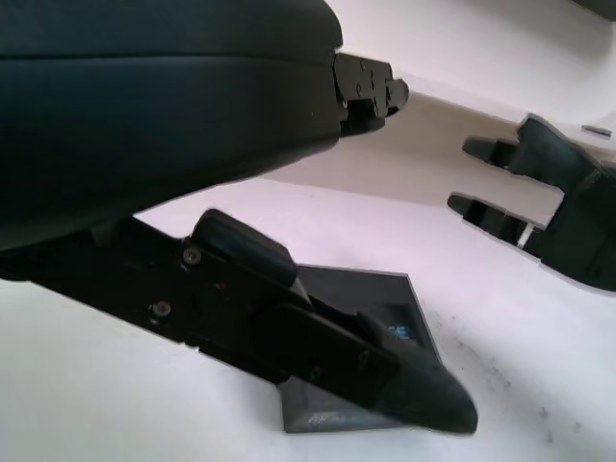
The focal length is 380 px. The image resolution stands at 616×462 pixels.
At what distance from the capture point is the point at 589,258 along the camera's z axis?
0.258 metres

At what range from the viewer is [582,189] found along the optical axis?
252mm

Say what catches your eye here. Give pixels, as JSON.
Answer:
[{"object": "box", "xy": [371, 292]}]

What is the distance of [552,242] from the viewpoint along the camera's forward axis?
27.9cm
